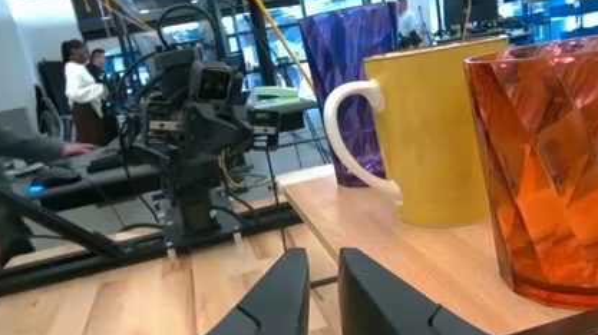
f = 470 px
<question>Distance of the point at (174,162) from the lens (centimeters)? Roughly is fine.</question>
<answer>I'd say 68 cm.</answer>
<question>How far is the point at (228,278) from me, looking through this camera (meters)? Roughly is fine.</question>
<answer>Somewhere near 0.63 m.</answer>
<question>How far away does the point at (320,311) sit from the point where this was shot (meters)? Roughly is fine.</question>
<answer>Somewhere near 0.52 m.</answer>
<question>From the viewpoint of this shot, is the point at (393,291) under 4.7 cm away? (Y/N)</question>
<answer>N.</answer>
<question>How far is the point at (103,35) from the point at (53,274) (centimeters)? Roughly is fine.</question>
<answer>Best guess: 501 cm.</answer>
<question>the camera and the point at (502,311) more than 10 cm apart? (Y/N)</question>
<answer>Y.</answer>
